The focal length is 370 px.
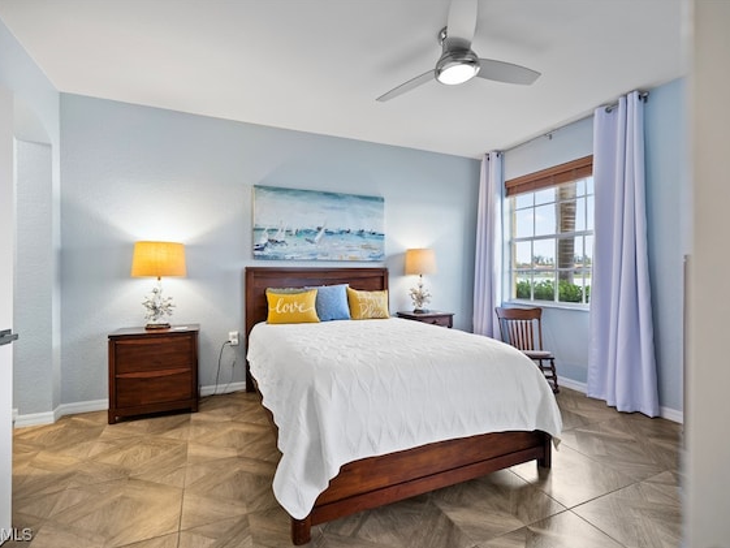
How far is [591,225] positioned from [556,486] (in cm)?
257

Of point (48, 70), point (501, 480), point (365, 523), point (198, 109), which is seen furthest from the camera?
point (198, 109)

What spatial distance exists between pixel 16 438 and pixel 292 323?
2025 millimetres

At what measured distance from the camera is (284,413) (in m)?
1.76

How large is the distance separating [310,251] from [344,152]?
1157mm

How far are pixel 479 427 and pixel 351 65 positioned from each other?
2.48 m

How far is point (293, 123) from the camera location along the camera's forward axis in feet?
11.8

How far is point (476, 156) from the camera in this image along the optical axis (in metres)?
4.71

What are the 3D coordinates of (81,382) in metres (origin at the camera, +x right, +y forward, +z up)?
(-2.34, 3.03, -0.89)

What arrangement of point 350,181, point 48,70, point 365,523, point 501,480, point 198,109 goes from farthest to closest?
point 350,181, point 198,109, point 48,70, point 501,480, point 365,523

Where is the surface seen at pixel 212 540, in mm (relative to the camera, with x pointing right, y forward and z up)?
(-659, 1599, -1154)

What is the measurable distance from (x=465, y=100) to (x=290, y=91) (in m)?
1.47

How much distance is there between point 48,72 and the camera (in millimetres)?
2680

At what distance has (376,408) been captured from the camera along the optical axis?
66.6 inches

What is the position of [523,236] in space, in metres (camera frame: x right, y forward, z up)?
(1.89, 4.46, 0.45)

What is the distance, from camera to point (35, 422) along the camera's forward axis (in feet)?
8.99

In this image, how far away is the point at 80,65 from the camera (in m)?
2.60

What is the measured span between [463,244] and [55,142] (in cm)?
418

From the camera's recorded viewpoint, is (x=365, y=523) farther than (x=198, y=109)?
No

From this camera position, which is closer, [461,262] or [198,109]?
[198,109]

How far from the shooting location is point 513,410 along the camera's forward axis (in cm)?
199

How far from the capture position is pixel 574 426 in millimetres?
2798

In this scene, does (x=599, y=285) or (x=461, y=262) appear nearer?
(x=599, y=285)
